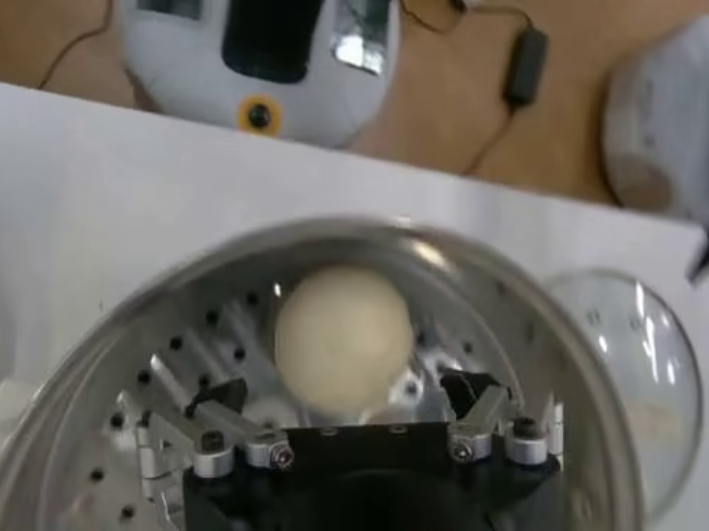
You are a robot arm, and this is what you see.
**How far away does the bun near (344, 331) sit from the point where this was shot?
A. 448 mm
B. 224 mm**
B. 224 mm

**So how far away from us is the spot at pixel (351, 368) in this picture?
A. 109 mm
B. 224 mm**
B. 224 mm

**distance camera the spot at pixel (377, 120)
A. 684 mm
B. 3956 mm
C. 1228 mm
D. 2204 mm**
C. 1228 mm

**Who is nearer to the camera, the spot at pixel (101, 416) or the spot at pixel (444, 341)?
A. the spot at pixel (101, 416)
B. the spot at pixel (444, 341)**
A. the spot at pixel (101, 416)

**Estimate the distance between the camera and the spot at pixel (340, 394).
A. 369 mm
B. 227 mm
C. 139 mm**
B. 227 mm

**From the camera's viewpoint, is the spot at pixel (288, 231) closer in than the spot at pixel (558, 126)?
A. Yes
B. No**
A. Yes

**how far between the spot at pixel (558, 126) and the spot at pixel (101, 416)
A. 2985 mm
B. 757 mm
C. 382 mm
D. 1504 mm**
D. 1504 mm

